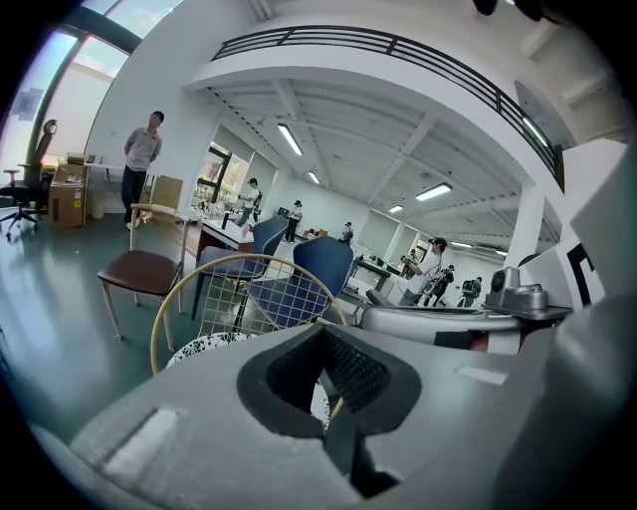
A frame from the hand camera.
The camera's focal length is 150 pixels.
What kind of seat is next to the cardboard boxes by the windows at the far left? A black office chair on wheels.
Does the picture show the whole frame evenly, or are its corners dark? The corners are dark, with a fisheye look.
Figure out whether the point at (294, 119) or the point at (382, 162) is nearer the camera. the point at (294, 119)
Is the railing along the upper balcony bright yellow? No, it's dark, almost black.
